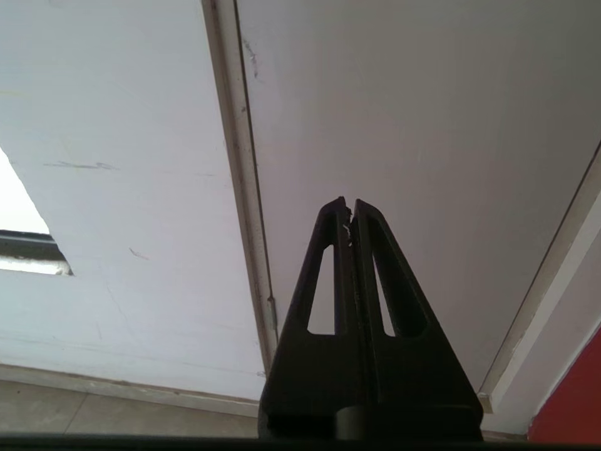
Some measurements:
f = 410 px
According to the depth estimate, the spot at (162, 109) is 60.6 centimetres from the camera.
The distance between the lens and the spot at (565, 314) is 71.9 centimetres.
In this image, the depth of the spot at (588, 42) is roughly 48.3 centimetres.
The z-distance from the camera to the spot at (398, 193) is 66.4 centimetres.
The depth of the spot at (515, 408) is 93.7 centimetres.
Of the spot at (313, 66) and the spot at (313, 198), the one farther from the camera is the spot at (313, 198).
